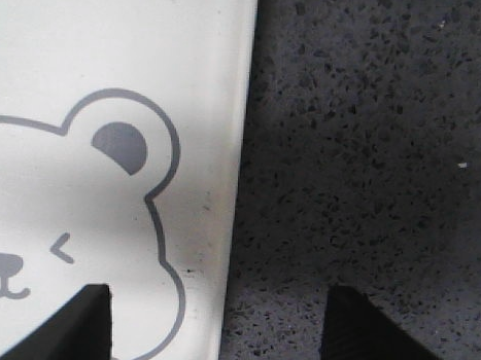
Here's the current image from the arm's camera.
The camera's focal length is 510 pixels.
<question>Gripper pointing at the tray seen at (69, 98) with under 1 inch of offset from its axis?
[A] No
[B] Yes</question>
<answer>A</answer>
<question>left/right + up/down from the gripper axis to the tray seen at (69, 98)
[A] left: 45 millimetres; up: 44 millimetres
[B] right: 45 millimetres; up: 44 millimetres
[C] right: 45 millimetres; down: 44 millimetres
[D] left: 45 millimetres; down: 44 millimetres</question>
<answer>A</answer>
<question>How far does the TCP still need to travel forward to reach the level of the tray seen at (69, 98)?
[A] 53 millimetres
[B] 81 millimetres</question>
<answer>A</answer>
